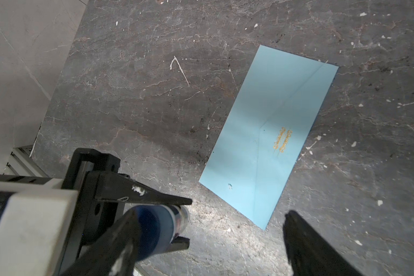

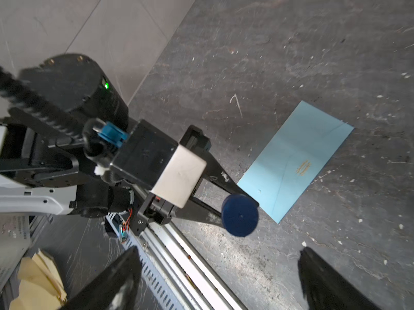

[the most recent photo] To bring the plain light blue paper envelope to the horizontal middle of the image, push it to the left.
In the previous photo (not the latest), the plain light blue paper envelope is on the right.
